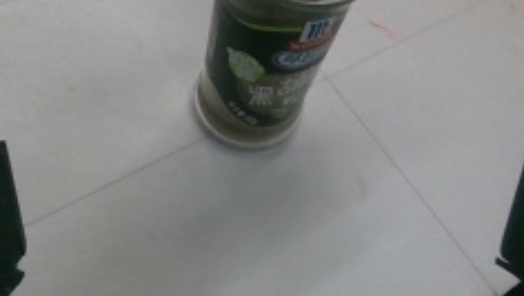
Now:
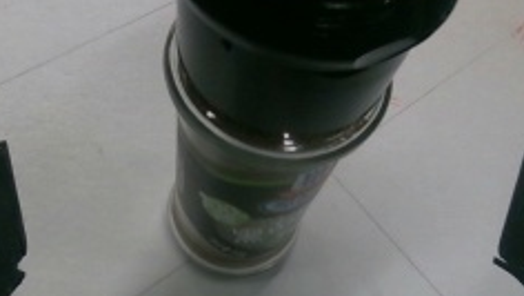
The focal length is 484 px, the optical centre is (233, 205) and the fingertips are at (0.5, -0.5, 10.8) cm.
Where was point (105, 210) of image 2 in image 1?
[141, 90]
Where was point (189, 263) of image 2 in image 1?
[207, 137]
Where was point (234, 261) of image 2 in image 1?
[245, 131]
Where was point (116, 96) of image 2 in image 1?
[157, 4]
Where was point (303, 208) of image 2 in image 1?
[307, 74]
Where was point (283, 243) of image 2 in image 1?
[287, 119]
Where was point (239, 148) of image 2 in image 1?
out of view
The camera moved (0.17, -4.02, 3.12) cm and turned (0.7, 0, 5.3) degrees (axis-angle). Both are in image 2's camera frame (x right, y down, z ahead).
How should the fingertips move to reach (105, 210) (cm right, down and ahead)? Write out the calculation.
Match in image 1: (141, 90)
Lens distortion: small
Without the rotation = (141, 90) rotated by (-0.7, 0, -5.3) degrees = (131, 105)
Disparity in y = 105 - 210 = -105 px
Pixels from centre = 105 - 205 = -100 px
Depth = (focal length × move down - pixels from centre × move ahead) / disparity = (484 × (-4.02) - (-100) × 3.12) / (-105) = (-1945.68 - (-312)) / (-105) = -1633.68 / (-105) = 15.6 cm
Right of the camera = (x - centre x) × depth / focal length = (105 - 233) × 15.6 / 484 = -4.1 cm
Down from the camera = (y - centre y) × depth / focal length = (210 - 205) × 15.6 / 484 = 0.2 cm
Offset = (right, down, depth) - fingertips = (-4.1, 0.2, 15.6) - (0.5, -0.5, 10.8) = (-4.6, 0.7, 4.8) cm
Between the fingers? no
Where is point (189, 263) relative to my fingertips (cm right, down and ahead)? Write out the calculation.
Match in image 1: (207, 137)
Lens distortion: small
Without the rotation = (207, 137) rotated by (-0.7, 0, -5.3) degrees = (201, 146)
Disparity in y = 146 - 263 = -117 px
Pixels from centre = 146 - 205 = -59 px
Depth = (focal length × move down - pixels from centre × move ahead) / disparity = (484 × (-4.02) - (-59) × 3.12) / (-117) = (-1945.68 - (-184.08)) / (-117) = -1761.6 / (-117) = 15.1 cm
Right of the camera = (x - centre x) × depth / focal length = (189 - 233) × 15.1 / 484 = -1.4 cm
Down from the camera = (y - centre y) × depth / focal length = (263 - 205) × 15.1 / 484 = 1.8 cm
Offset = (right, down, depth) - fingertips = (-1.4, 1.8, 15.1) - (0.5, -0.5, 10.8) = (-1.9, 2.3, 4.3) cm
Between the fingers? no
